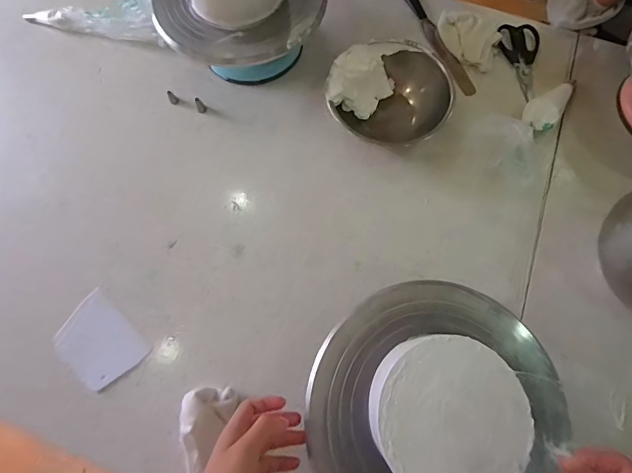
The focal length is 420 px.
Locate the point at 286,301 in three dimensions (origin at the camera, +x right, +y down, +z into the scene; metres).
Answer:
(-0.042, 0.096, 0.688)

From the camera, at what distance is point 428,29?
0.854 meters

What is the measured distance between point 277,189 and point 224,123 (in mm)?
169

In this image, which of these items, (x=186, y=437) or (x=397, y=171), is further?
(x=397, y=171)

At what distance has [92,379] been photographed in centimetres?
64.4

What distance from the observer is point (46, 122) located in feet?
2.574

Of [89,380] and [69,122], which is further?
[69,122]

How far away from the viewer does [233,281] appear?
0.697 meters

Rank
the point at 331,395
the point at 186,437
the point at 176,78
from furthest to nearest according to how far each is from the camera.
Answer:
the point at 176,78 > the point at 186,437 > the point at 331,395

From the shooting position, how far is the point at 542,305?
0.652 m

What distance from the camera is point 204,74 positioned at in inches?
31.17

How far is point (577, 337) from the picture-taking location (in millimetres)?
630

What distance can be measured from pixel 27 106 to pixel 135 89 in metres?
0.194

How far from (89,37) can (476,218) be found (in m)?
0.819

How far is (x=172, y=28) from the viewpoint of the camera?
2.266ft

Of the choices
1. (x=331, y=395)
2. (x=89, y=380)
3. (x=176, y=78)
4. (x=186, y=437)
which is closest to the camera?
(x=331, y=395)

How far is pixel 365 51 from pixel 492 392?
1.799 feet

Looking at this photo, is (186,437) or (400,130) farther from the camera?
(400,130)

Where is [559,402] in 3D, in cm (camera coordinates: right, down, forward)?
(28.1, 18.6, 49.7)

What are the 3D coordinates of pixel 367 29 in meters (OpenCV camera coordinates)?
(0.116, -0.461, 0.884)

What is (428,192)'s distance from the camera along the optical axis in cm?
72.3

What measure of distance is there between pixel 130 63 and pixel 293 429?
2.319 ft

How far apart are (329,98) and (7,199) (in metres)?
0.566
